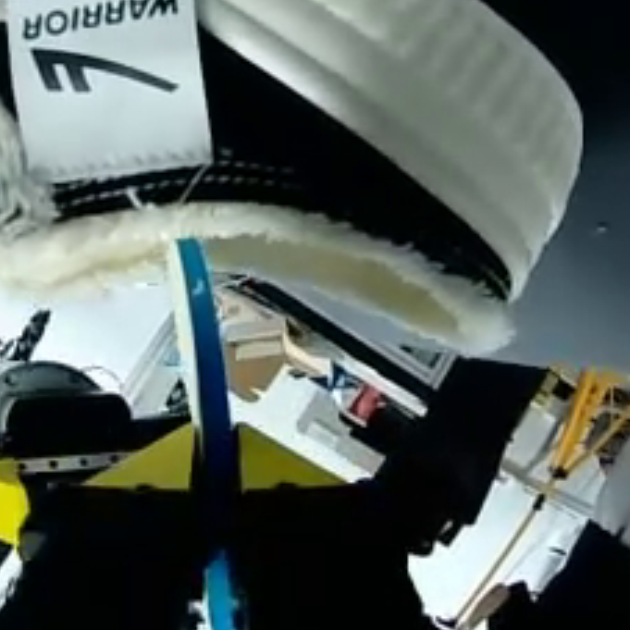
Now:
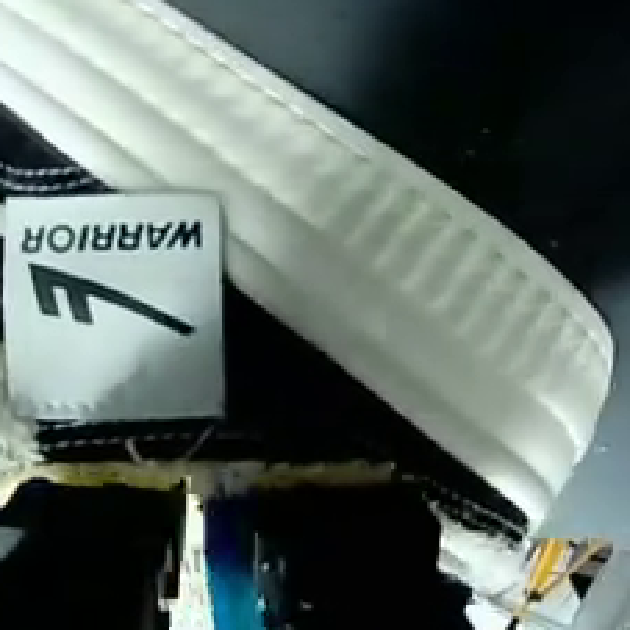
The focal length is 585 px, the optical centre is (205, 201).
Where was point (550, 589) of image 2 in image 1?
[576, 466]
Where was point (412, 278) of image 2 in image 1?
[378, 28]
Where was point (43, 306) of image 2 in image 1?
[47, 83]
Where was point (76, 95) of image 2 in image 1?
out of view
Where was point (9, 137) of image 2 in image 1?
out of view
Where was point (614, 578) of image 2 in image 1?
out of view
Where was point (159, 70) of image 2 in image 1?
out of view
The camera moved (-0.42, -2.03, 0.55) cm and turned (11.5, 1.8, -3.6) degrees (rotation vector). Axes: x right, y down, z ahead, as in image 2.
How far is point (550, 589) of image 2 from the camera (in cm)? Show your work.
Same point in image 1: (576, 466)
Lens distortion: too large to triangulate
Depth by eye ≈ 199.9 cm
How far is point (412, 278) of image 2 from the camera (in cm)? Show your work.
Same point in image 1: (378, 28)
Lens distortion: too large to triangulate
Depth by eye ≈ 8.2 cm
